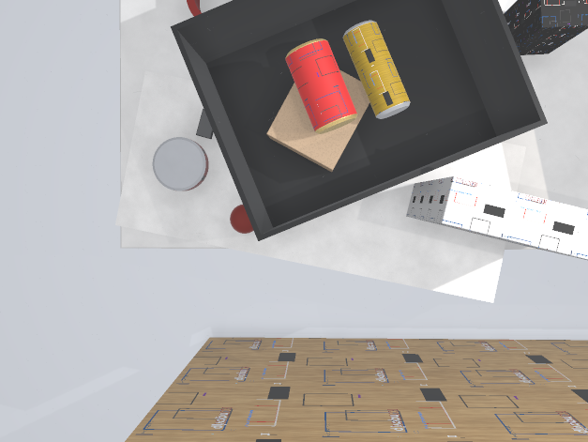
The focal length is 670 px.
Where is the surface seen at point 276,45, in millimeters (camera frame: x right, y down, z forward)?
(-29, -282, 1080)

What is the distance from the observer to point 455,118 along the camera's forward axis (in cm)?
107.2

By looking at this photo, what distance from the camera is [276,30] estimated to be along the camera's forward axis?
105.9cm

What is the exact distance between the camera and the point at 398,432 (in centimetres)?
121.5

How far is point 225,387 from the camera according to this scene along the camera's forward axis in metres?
1.508

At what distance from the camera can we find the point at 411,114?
1.075 metres

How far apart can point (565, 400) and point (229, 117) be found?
36.18 inches

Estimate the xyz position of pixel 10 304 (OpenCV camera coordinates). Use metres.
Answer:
(-0.869, 0.256, 2.077)

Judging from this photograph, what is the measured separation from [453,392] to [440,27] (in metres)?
0.794

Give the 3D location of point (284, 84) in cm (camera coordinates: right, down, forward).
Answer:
(-1.5, -21.9, 108.1)

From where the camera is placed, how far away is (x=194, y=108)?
1092 mm

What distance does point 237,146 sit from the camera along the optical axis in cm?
104.7

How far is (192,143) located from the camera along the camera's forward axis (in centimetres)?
105.9

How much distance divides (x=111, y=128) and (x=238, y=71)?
1071 mm

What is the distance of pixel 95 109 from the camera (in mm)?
2048

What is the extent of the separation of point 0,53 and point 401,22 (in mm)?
1463

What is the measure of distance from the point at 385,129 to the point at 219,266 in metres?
1.078
